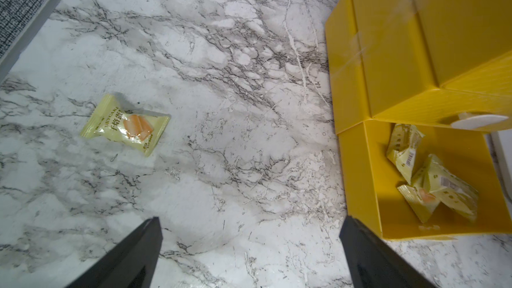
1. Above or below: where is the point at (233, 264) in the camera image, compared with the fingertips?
below
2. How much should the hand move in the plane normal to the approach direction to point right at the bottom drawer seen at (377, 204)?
right 14.3 cm, down 8.8 cm
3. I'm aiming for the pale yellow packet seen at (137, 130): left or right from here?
left
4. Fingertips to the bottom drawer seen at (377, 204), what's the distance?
about 18.9 cm
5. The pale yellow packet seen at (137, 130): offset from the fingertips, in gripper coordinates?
left 13.2 cm, down 2.8 cm, forward 13.7 cm
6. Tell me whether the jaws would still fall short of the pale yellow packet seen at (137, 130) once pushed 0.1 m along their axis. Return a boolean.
true
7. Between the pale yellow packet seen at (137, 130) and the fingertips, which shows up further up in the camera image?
the pale yellow packet seen at (137, 130)
